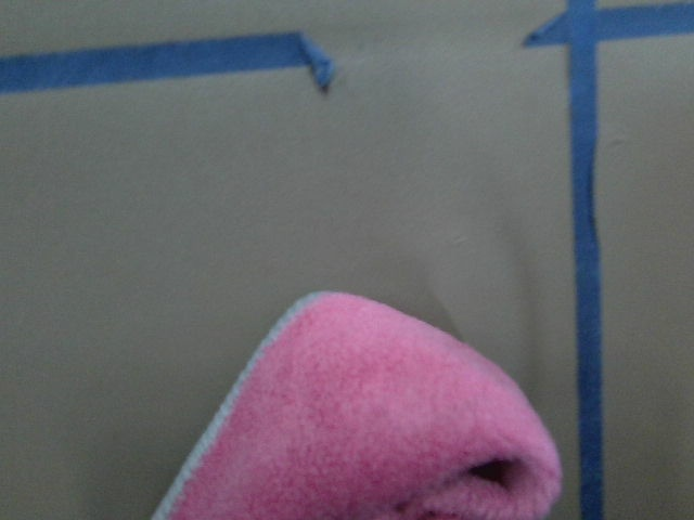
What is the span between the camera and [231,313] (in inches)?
6.55

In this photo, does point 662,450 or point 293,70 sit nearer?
point 293,70

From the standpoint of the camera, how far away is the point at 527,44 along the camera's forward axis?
0.160m

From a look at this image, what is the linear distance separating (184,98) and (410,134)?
71 millimetres

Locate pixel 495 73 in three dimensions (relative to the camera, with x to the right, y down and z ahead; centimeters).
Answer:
(4.7, -5.9, 16.1)

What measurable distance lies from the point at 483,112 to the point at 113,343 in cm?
14.3

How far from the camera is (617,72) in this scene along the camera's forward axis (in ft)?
0.537

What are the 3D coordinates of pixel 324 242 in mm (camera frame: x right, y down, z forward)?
(-8, -5, 165)

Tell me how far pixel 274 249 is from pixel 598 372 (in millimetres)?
123

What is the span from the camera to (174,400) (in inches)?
6.68

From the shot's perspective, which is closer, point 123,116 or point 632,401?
point 123,116

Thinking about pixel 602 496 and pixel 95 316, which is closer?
pixel 95 316

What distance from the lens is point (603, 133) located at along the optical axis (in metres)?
0.167

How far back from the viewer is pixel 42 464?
0.558 ft

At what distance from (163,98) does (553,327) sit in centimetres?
15.0

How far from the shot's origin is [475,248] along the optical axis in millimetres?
169

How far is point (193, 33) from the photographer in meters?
0.151

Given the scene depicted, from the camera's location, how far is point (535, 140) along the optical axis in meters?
0.165

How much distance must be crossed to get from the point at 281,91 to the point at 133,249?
0.069m

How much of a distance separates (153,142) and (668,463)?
218 mm

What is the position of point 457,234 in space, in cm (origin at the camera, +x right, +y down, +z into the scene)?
(3.6, -0.8, 16.8)
